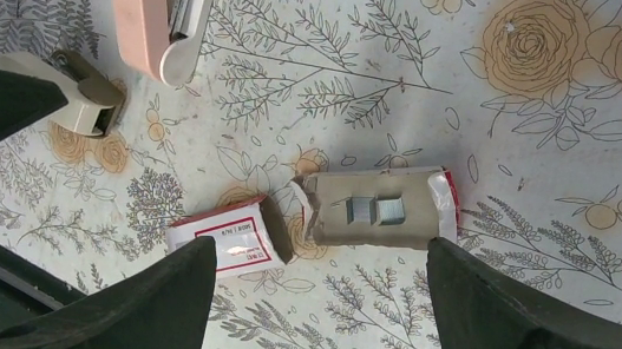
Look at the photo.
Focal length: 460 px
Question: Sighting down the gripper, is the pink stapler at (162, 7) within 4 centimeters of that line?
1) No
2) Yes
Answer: 1

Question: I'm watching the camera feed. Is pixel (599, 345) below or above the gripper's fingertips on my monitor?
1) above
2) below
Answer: 2

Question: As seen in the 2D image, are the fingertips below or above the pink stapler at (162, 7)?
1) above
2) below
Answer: 2

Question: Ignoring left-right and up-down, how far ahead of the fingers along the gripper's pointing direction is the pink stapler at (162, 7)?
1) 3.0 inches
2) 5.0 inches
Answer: 2

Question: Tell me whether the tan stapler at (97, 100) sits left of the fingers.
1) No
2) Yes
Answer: 2

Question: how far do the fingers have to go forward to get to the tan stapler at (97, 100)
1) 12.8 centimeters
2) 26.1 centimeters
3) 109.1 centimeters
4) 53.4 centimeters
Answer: 1

